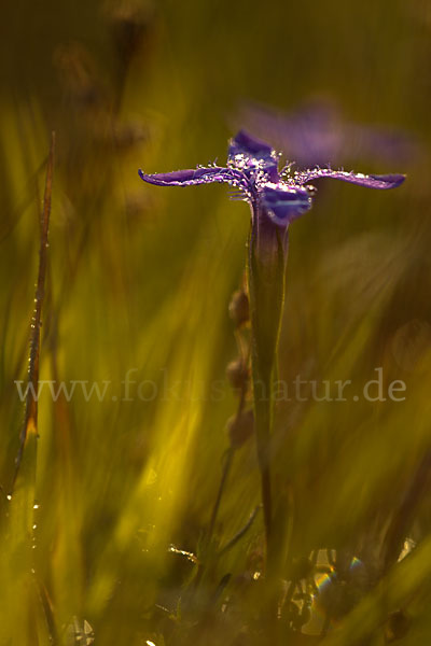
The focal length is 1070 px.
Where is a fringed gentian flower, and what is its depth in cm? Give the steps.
Position in the image: (265, 260)
Opposite edges: (265, 143), (268, 570)
Apparent size = √((268 − 265)² + (570 − 143)²) = 427 px
Actual size ≈ 6.9 cm
Distance from the camera = focal length × actual size ÷ apparent size = 1070 × 6.9 ÷ 427 = 17.3 cm
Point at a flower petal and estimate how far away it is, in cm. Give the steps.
Position in the image: (351, 178)
Opposite edges: (296, 174), (403, 181)
Apparent size = √((403 − 296)² + (181 − 174)²) = 107 px
Actual size ≈ 1.7 cm
Distance from the camera = focal length × actual size ÷ apparent size = 1070 × 1.7 ÷ 107 = 17.0 cm
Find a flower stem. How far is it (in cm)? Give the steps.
Position in the image: (264, 345)
Opposite edges: (258, 206), (267, 571)
Apparent size = √((267 − 258)² + (571 − 206)²) = 365 px
Actual size ≈ 5.9 cm
Distance from the camera = focal length × actual size ÷ apparent size = 1070 × 5.9 ÷ 365 = 17.3 cm
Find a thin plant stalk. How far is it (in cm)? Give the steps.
Position in the image: (35, 355)
Opposite edges: (28, 527), (51, 136)
Apparent size = √((51 − 28)² + (527 − 136)²) = 392 px
Actual size ≈ 6.3 cm
Distance from the camera = focal length × actual size ÷ apparent size = 1070 × 6.3 ÷ 392 = 17.2 cm
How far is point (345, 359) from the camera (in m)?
0.21
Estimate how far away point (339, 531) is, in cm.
18.4
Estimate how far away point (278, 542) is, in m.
0.17
